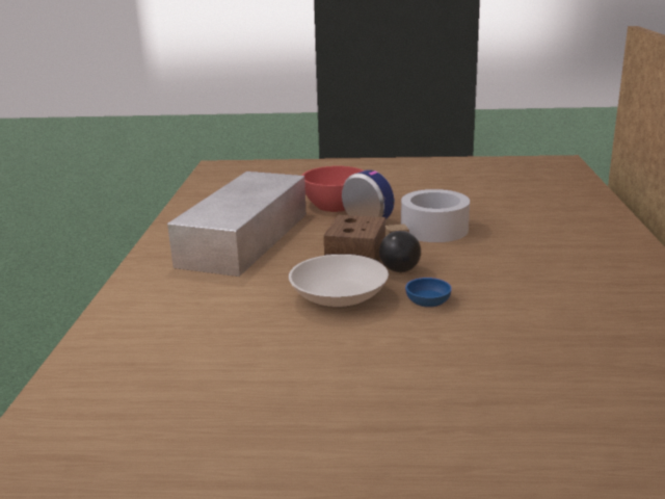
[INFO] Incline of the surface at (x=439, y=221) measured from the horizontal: 90 deg
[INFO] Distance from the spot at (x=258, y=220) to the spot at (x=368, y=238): 16.2 centimetres
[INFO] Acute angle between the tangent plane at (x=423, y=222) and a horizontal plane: 90 deg
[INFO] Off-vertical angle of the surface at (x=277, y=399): 90 deg
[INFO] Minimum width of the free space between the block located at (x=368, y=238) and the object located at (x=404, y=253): 0.6 centimetres
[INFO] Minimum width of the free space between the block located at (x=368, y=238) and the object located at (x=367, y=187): 5.8 centimetres
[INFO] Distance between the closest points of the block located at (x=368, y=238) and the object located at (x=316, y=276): 2.2 centimetres
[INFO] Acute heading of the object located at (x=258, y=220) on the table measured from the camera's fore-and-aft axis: 20 deg
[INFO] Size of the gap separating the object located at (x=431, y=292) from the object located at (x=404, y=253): 3.6 centimetres
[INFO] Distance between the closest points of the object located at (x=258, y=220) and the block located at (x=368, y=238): 9.2 centimetres
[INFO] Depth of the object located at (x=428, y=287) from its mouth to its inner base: 1.4 centimetres
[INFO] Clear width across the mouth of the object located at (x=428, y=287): 5.2 centimetres
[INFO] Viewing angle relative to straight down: 67 deg
